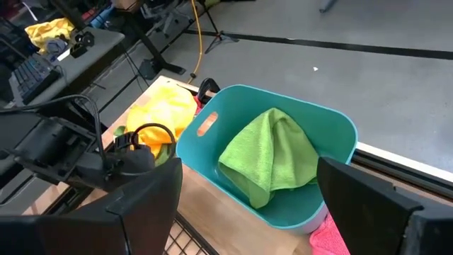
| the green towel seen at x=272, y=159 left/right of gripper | Right |
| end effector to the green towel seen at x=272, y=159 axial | 24.2 cm |
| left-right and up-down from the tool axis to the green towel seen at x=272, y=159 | 5.7 cm right, then 12.6 cm down |
